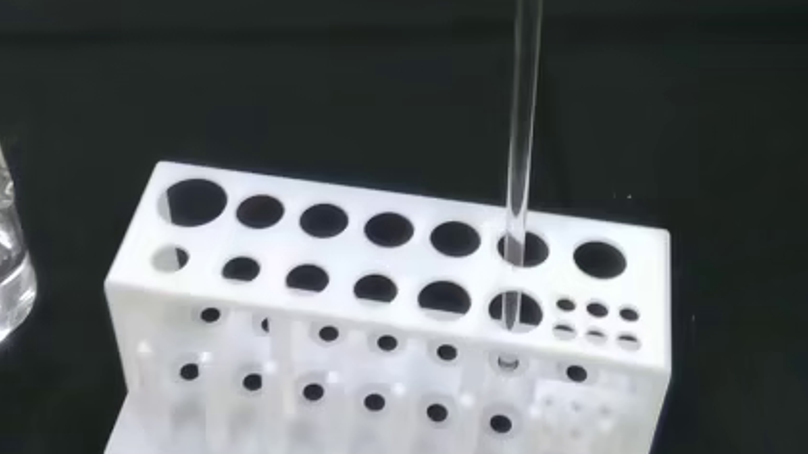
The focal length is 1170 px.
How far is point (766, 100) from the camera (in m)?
0.68
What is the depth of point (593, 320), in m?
0.46
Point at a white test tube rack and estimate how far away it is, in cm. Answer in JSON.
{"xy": [389, 354], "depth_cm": 54.9}
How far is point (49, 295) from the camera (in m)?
0.59
